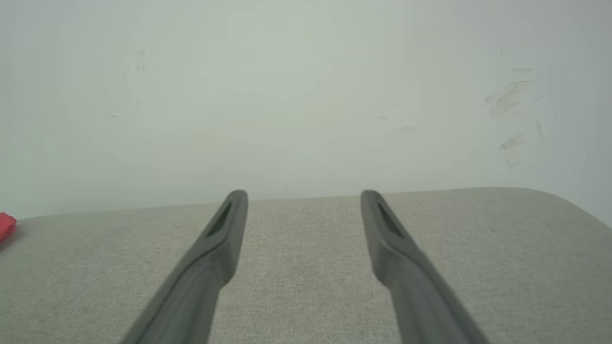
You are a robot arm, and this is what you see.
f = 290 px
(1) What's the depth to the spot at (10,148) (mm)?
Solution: ~702 mm
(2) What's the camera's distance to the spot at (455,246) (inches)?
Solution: ~13.0 in
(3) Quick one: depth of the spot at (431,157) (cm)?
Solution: ~61.8 cm
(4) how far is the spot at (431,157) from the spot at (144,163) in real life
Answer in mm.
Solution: ~661 mm
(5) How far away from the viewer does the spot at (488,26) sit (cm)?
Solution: ~52.1 cm
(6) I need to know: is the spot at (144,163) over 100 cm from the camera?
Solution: no
